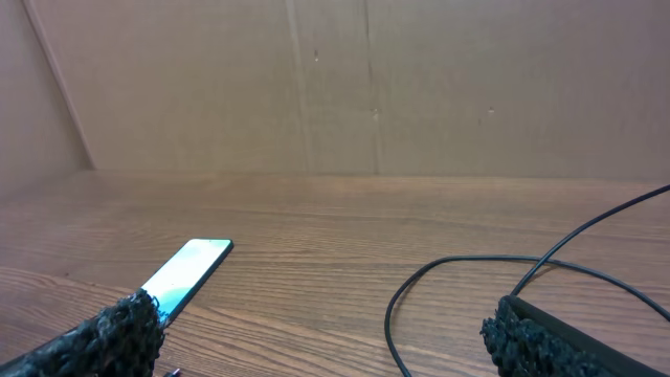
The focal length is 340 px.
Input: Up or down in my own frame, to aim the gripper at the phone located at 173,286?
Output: down
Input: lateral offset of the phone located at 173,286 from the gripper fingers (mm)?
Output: left by 194 millimetres
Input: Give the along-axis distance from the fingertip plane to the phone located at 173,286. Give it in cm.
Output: 25.0 centimetres
